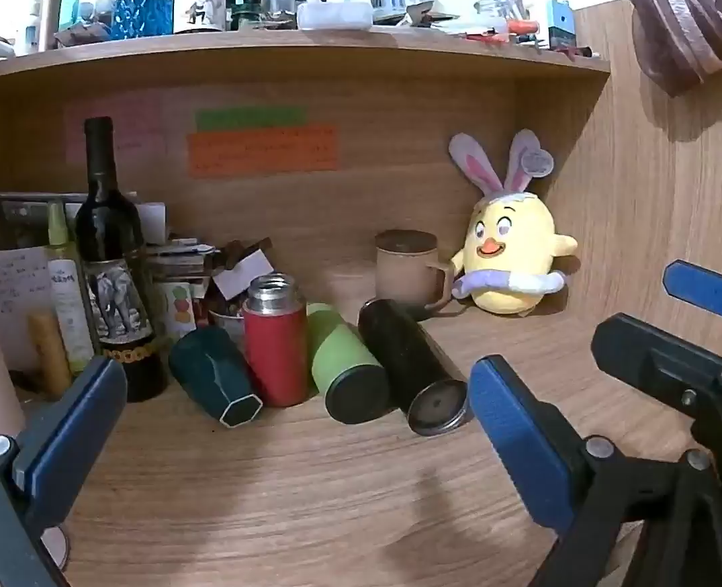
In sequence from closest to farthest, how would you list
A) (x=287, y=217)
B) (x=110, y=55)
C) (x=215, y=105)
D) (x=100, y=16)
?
(x=110, y=55)
(x=100, y=16)
(x=215, y=105)
(x=287, y=217)

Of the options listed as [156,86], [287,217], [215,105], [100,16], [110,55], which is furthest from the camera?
[287,217]

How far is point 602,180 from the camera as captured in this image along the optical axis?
1.583 ft

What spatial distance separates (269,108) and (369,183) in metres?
0.180

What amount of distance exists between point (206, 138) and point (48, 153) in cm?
23.3

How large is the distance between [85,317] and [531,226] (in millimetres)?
567

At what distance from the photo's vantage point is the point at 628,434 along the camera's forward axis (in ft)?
1.084

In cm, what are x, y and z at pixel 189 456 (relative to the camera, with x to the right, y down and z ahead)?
(-14.6, 15.0, 32.6)

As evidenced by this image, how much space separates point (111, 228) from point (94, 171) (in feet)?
0.190

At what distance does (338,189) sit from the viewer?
1.900ft

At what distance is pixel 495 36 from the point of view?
361 millimetres

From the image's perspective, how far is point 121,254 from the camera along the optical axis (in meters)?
0.335

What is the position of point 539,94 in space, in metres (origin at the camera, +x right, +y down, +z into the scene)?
(0.295, -0.299, 0.555)

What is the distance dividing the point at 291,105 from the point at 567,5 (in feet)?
1.415

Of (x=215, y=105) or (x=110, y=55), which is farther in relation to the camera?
(x=215, y=105)

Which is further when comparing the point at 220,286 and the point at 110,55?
the point at 220,286

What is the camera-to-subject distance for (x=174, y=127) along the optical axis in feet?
1.556

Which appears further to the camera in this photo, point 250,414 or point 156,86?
point 156,86

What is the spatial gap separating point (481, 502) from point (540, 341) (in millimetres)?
296

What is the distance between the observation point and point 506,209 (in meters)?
0.558

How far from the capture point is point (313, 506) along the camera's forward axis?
0.287 m

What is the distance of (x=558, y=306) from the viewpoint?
0.612 meters

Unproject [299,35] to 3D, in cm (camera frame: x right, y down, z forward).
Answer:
(-4.6, -21.5, 29.3)
